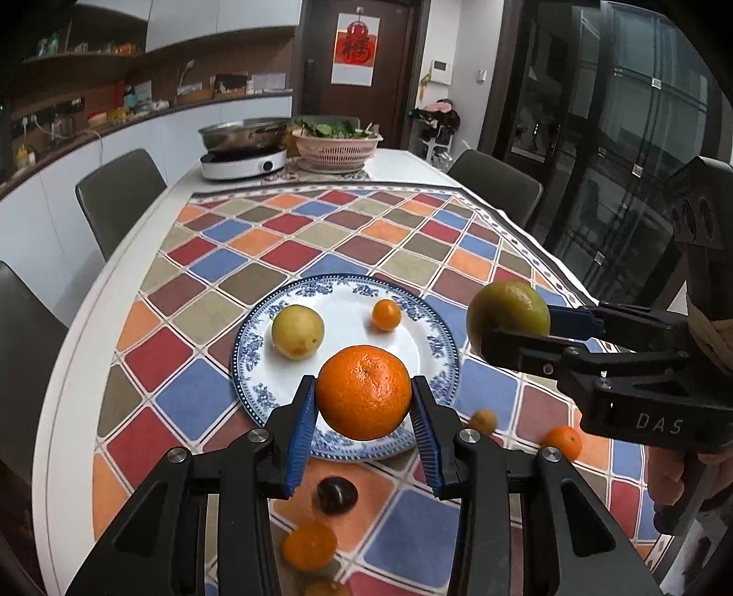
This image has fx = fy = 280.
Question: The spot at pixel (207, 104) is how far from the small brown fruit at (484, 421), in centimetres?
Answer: The vector from the small brown fruit at (484, 421) to the spot at pixel (207, 104) has a length of 200.5 cm.

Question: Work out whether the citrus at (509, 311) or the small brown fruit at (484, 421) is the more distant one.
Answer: Between the citrus at (509, 311) and the small brown fruit at (484, 421), the one lying at greater depth is the small brown fruit.

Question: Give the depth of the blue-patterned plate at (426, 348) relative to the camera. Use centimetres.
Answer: The image puts the blue-patterned plate at (426, 348) at a depth of 27.7 cm.

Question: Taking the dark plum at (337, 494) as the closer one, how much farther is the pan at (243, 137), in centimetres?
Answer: Measured from the camera, the pan at (243, 137) sits behind the dark plum at (337, 494) by 38.2 cm.

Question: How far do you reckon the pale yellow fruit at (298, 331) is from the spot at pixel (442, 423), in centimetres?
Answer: The distance of the pale yellow fruit at (298, 331) from the spot at pixel (442, 423) is about 17.0 cm.

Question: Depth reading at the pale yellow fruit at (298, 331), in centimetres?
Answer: The pale yellow fruit at (298, 331) lies at roughly 23.4 cm from the camera.

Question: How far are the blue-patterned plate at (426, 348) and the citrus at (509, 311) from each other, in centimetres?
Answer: The direct distance between the blue-patterned plate at (426, 348) and the citrus at (509, 311) works out to 15.2 cm.

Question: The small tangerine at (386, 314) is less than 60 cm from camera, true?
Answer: yes

